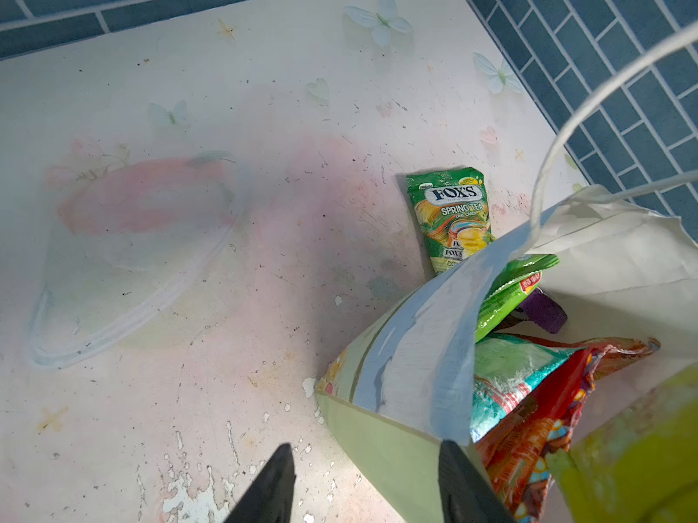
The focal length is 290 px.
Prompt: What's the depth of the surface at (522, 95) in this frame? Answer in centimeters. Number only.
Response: 55.5

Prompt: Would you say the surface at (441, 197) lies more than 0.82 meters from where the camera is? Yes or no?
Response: no

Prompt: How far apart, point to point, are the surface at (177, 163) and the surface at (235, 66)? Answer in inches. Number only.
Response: 6.0

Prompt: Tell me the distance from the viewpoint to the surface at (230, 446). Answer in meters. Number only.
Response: 0.296

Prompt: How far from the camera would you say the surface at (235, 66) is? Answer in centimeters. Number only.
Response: 41.0

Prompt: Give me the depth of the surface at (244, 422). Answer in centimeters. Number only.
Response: 30.4

